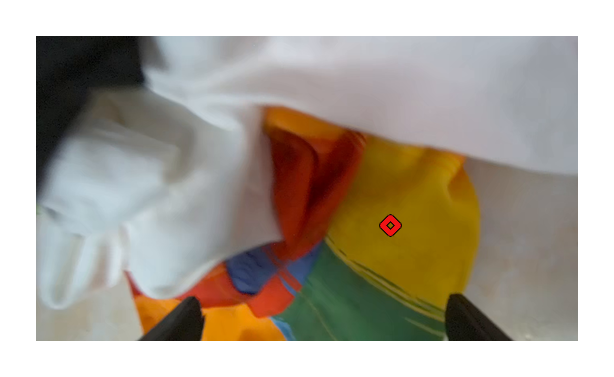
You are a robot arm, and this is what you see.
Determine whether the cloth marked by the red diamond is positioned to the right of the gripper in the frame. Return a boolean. True
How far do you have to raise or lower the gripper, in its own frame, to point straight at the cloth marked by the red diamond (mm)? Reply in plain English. 15 mm up.
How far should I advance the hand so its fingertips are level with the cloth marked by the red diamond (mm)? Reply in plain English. 26 mm along the approach axis.
